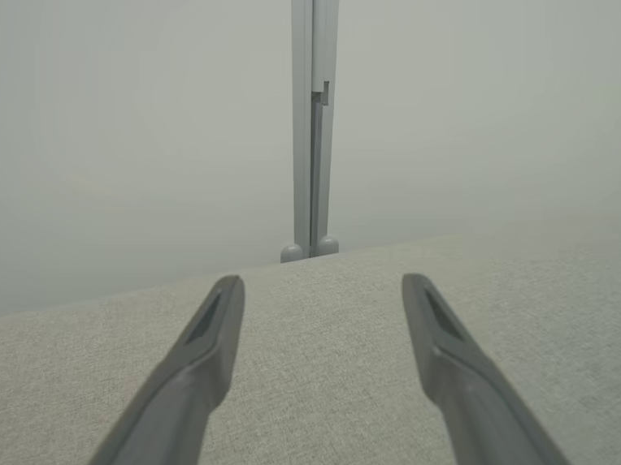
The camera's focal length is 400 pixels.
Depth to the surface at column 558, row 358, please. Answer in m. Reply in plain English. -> Roughly 0.253 m from the viewpoint.
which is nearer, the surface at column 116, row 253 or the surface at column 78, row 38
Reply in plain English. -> The surface at column 78, row 38.
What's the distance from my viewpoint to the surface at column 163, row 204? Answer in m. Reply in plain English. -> 0.645 m from the camera.
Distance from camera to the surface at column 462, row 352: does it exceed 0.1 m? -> No.
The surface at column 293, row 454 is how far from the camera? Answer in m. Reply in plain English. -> I'd estimate 0.196 m.
